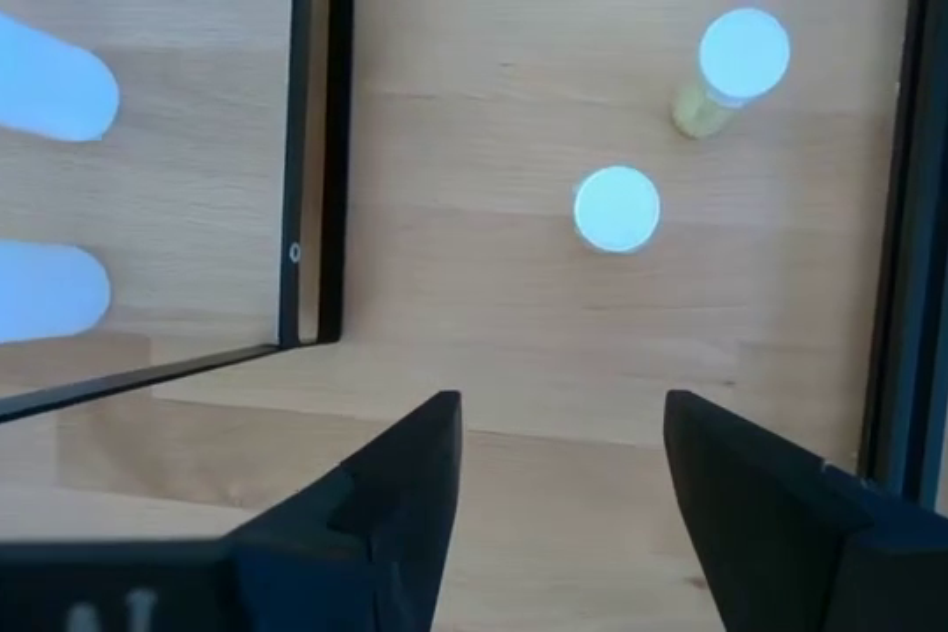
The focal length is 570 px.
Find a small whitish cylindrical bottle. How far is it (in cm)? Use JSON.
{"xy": [743, 46], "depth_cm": 16.7}
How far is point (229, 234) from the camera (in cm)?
20.4
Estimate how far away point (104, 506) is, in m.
0.274
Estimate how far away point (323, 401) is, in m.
0.255
